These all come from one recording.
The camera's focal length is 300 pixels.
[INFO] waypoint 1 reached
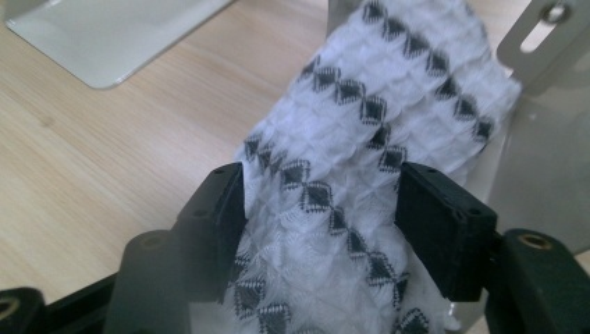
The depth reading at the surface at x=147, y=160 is 13 cm.
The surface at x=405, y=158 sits 10 cm from the camera.
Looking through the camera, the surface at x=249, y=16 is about 18 cm away.
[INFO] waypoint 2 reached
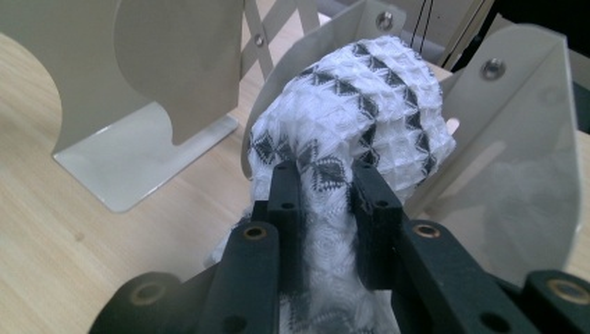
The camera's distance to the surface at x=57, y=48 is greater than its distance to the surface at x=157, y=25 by 5 cm.
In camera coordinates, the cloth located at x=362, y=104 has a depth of 10 cm.
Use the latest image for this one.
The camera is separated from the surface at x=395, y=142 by 11 cm.
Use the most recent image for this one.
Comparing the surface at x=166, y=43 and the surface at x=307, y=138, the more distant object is the surface at x=166, y=43.
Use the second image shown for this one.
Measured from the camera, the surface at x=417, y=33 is 139 cm away.
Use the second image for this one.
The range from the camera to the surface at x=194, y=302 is 6 cm.
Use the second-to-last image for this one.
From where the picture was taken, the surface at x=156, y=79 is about 16 cm away.
